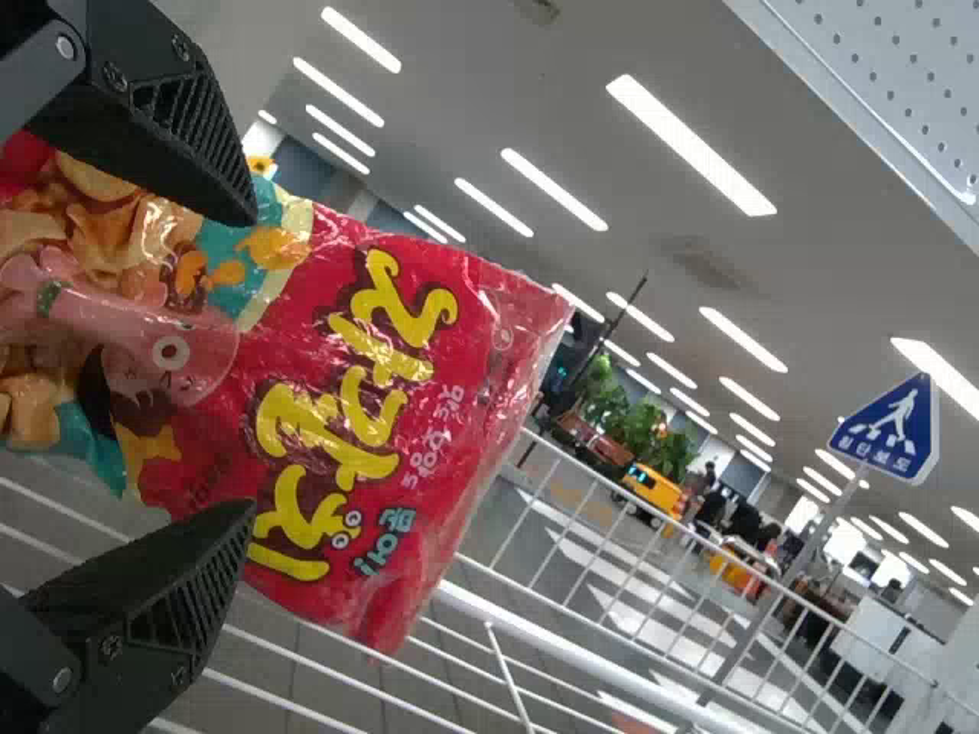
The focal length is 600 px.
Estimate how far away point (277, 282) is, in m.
0.206
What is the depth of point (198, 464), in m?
0.198
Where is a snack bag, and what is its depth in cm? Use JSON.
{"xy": [321, 366], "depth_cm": 20.3}
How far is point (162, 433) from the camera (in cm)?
19.6
